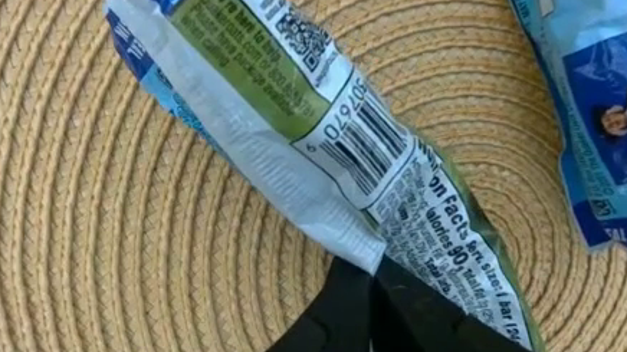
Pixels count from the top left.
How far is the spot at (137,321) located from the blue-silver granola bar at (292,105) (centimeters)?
The segment joining the spot at (137,321) and the blue-silver granola bar at (292,105) has a length of 6.8 centimeters.
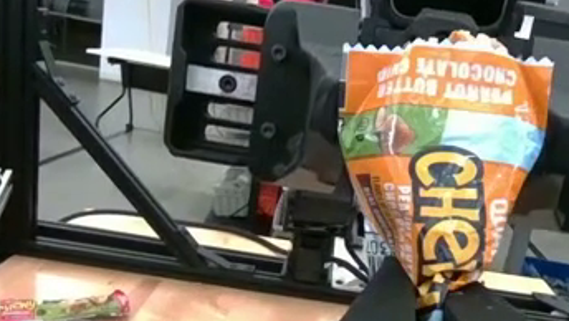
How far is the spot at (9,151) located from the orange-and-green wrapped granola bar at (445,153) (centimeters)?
The segment joining the spot at (9,151) and the orange-and-green wrapped granola bar at (445,153) has a length of 67.5 centimeters.
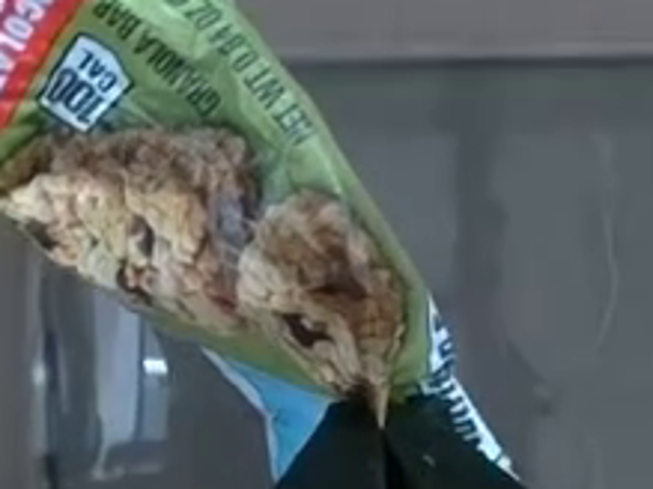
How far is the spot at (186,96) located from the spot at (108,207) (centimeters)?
The segment joining the spot at (186,96) and the spot at (108,207) has a length of 1.5 centimeters.
